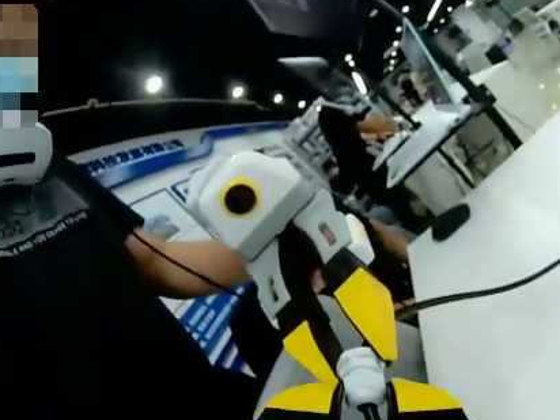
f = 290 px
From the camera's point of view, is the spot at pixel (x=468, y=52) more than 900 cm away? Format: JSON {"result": false}
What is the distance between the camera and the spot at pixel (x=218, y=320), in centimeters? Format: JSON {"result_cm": 177.2}
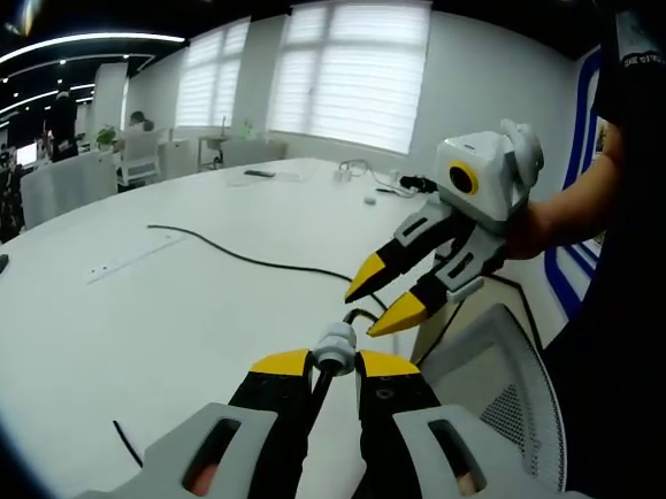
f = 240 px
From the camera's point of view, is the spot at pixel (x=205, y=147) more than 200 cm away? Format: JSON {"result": true}
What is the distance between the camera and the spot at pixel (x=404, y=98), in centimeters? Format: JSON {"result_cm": 204.8}
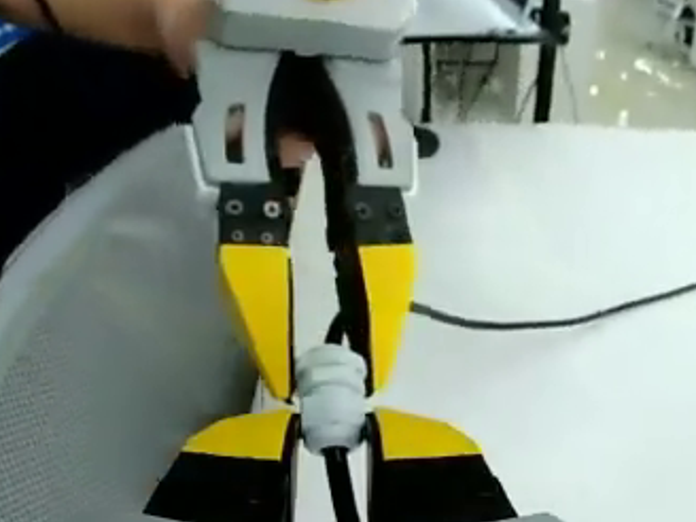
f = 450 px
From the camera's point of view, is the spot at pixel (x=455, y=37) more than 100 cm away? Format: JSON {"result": false}
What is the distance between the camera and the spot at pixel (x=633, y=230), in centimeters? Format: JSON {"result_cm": 44.0}
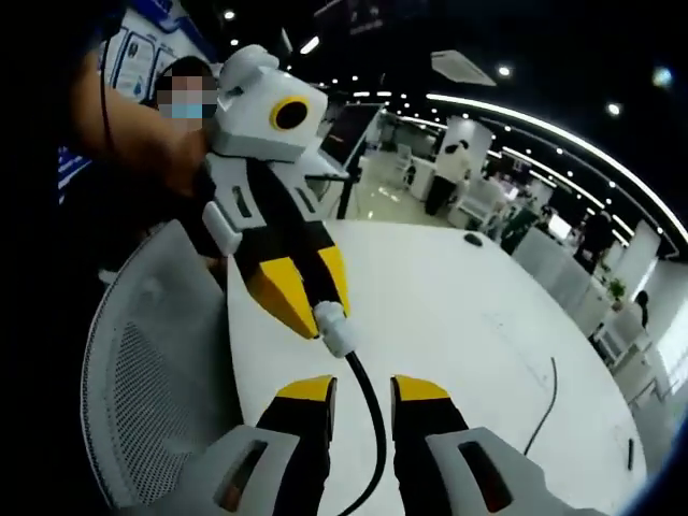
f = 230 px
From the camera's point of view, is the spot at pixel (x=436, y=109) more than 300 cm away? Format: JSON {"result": true}
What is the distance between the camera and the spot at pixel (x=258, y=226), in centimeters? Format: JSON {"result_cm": 12.3}
